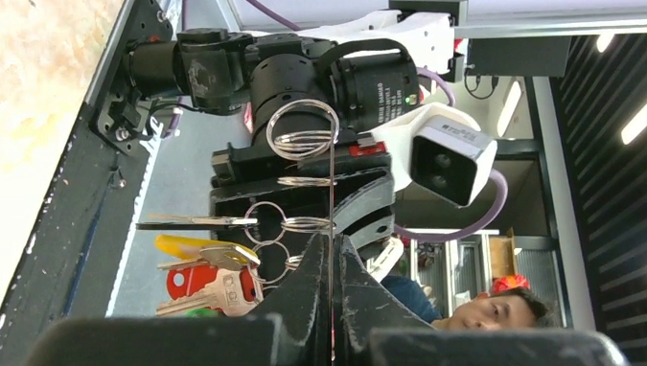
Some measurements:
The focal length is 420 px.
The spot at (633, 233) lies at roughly 298 cm from the camera.
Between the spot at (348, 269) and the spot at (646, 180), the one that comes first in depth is the spot at (348, 269).
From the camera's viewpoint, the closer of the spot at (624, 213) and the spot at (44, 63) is the spot at (44, 63).
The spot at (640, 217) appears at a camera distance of 292 cm.
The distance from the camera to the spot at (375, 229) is 25 cm.
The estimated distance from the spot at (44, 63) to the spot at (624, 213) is 371 cm.
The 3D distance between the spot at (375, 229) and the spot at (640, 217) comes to 350 cm.
